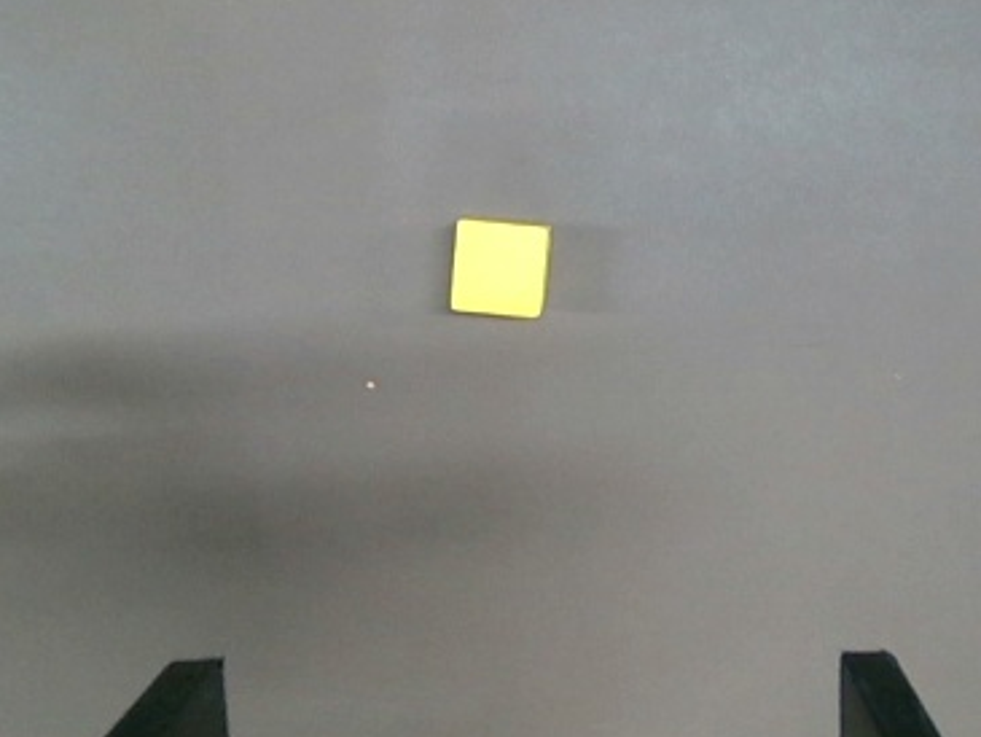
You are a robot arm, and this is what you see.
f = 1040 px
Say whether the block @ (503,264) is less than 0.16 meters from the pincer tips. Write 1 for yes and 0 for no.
0
